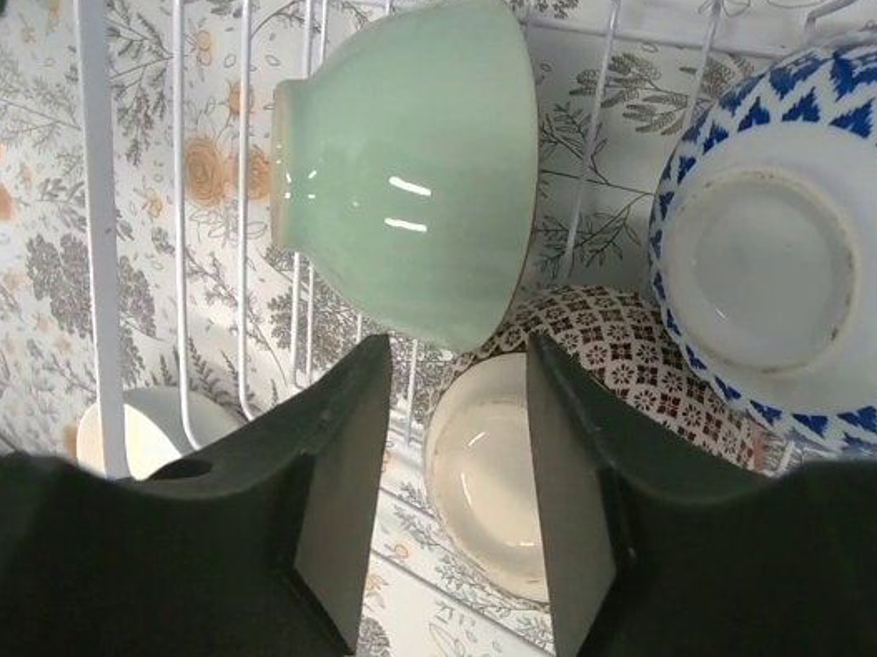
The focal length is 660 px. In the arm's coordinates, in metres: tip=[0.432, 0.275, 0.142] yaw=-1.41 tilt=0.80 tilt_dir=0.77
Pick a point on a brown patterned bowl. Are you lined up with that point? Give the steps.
Brown patterned bowl: at (480, 466)
Going straight down, the gripper lands at: (626, 247)
Error right in the picture ≈ -0.012 m
Error up in the picture ≈ -0.050 m
Picture right, in the arm's axes = (cos(yaw), sin(yaw)) = (cos(-1.41), sin(-1.41)) = (0.160, -0.987)
Picture up, in the arm's axes = (-sin(yaw), cos(yaw)) = (0.987, 0.160)
Move = error right × picture right + error up × picture up = -0.012 × (0.160, -0.987) + (-0.050) × (0.987, 0.160) = (-0.051, 0.004) m
Target = tip + move = (0.432, 0.275) + (-0.051, 0.004) = (0.381, 0.279) m
Distance to move = √((-0.051)² + 0.004²) = 0.051 m
Lined up (within 0.02 m)? 0.051 ≥ 0.02, so no
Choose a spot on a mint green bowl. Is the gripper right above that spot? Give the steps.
Mint green bowl: at (405, 145)
Going straight down, the gripper lands at: (626, 247)
Error right in the picture ≈ -0.029 m
Error up in the picture ≈ 0.043 m
Picture right, in the arm's axes = (cos(yaw), sin(yaw)) = (cos(-1.41), sin(-1.41)) = (0.160, -0.987)
Picture up, in the arm's axes = (-sin(yaw), cos(yaw)) = (0.987, 0.160)
Move = error right × picture right + error up × picture up = -0.029 × (0.160, -0.987) + 0.043 × (0.987, 0.160) = (0.038, 0.036) m
Target = tip + move = (0.432, 0.275) + (0.038, 0.036) = (0.470, 0.311) m
Distance to move = √(0.038² + 0.036²) = 0.052 m
Lined up (within 0.02 m)? 0.052 ≥ 0.02, so no
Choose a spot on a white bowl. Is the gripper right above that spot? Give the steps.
White bowl: at (157, 441)
Going straight down, the gripper lands at: (626, 247)
Error right in the picture ≈ -0.223 m
Error up in the picture ≈ -0.118 m
Picture right, in the arm's axes = (cos(yaw), sin(yaw)) = (cos(-1.41), sin(-1.41)) = (0.160, -0.987)
Picture up, in the arm's axes = (-sin(yaw), cos(yaw)) = (0.987, 0.160)
Move = error right × picture right + error up × picture up = -0.223 × (0.160, -0.987) + (-0.118) × (0.987, 0.160) = (-0.152, 0.201) m
Target = tip + move = (0.432, 0.275) + (-0.152, 0.201) = (0.280, 0.476) m
Distance to move = √((-0.152)² + 0.201²) = 0.252 m
Lined up (within 0.02 m)? 0.252 ≥ 0.02, so no
